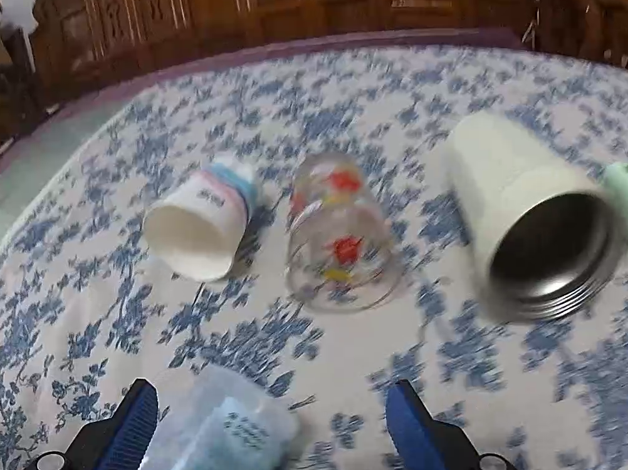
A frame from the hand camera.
Say someone nudges the white paper cup straight away from the middle of the picture. Would it slide left or right?
left

Someone sees this photo reflected in a mirror. Which half, right or left, should they look at to find the white paper cup?
right

